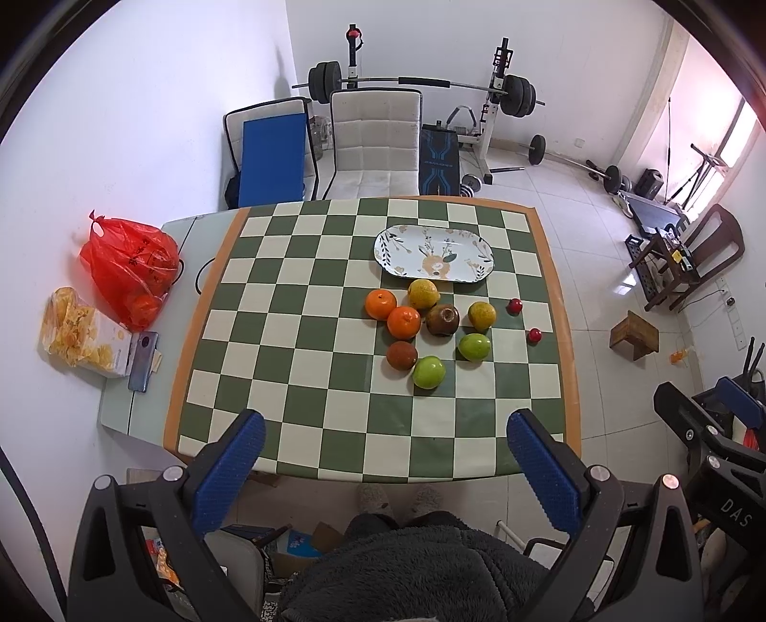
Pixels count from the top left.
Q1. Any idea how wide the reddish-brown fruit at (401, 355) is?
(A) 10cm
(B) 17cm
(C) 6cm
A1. C

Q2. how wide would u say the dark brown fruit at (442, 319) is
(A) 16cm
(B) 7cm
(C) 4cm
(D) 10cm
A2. B

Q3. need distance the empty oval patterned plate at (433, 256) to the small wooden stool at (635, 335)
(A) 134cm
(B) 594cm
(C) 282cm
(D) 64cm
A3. A

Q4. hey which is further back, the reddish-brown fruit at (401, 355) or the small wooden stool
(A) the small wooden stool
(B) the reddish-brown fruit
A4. A

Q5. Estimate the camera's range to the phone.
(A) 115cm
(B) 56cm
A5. B

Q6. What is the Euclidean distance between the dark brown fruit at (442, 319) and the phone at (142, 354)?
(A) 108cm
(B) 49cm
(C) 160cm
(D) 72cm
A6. D

